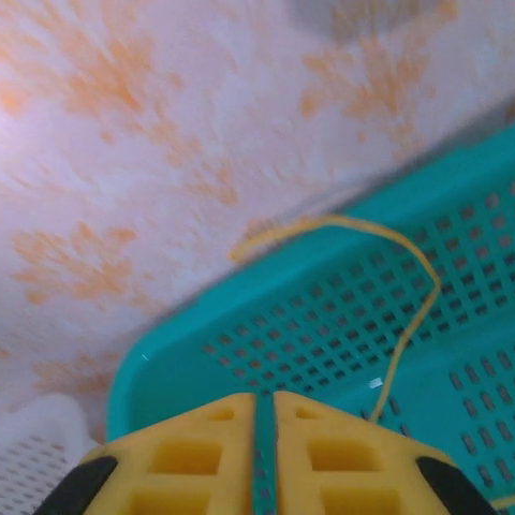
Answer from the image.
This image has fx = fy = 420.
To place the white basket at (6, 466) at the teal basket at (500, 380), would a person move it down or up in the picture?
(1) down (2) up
2
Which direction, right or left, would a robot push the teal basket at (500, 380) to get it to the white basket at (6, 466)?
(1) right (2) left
2
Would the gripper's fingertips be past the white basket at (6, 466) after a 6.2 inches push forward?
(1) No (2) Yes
2
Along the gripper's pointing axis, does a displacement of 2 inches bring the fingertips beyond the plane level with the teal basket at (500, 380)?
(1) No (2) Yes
1
